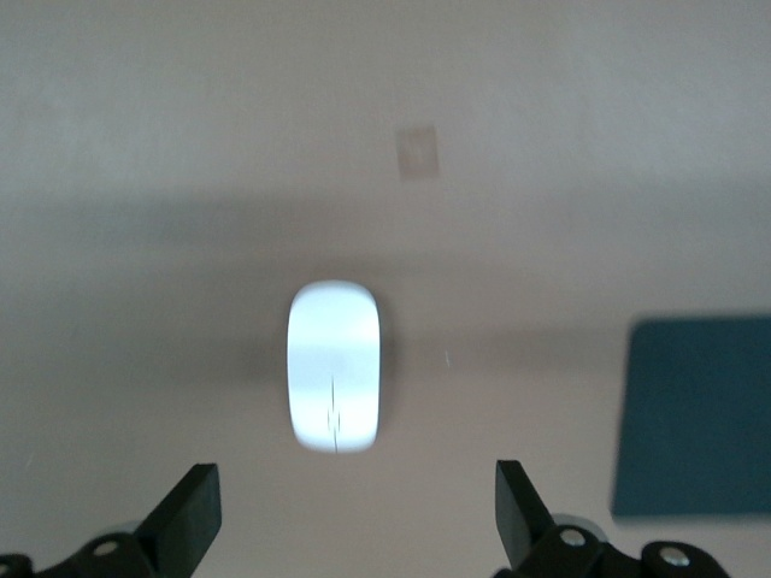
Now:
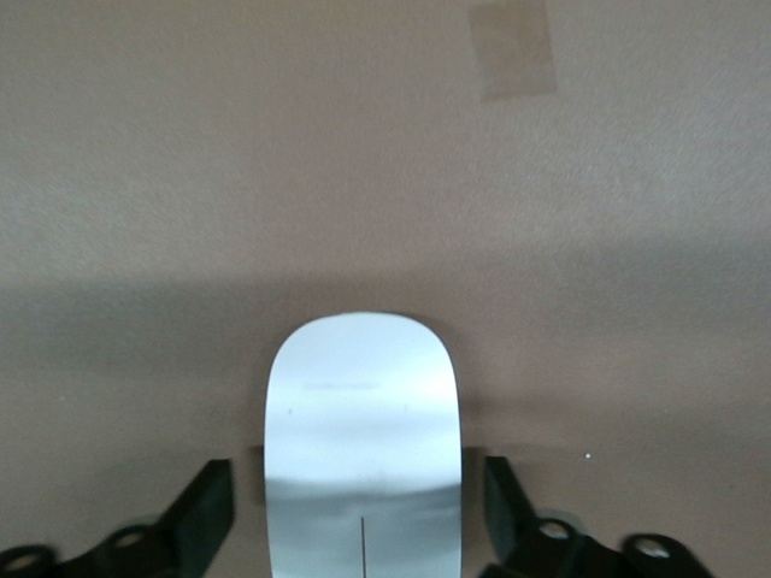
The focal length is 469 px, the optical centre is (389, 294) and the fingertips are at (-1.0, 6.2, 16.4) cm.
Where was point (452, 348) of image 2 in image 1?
[380, 307]
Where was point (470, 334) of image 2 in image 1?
[390, 299]
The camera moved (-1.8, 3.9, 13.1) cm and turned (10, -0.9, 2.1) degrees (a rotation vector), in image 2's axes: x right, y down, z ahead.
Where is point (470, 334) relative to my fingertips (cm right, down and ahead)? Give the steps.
Same point in image 1: (390, 299)
Lens distortion: small
Without the rotation = (390, 299) rotated by (-10, 0.9, -2.1) degrees = (399, 382)
Shift in x = 399 - 470 = -71 px
Pixels from centre = 399 - 389 = 10 px
Depth = (focal length * move right - pixels from centre * move ahead) / shift = (469 * (-1.8) - 10 * 13.1) / (-71) = (-844.2 - 131) / (-71) = -975.2 / (-71) = 13.7 cm
Right of the camera = (x - centre x) * depth / focal length = (470 - 389) * 13.7 / 469 = 2.4 cm
Down from the camera = (y - centre y) * depth / focal length = (334 - 294) * 13.7 / 469 = 1.2 cm
Offset = (right, down, depth) - fingertips = (2.4, 1.2, 13.7) - (-1.0, 6.2, 16.4) = (3.4, -5.0, -2.7) cm
Would the fingertips close on that exact spot? no
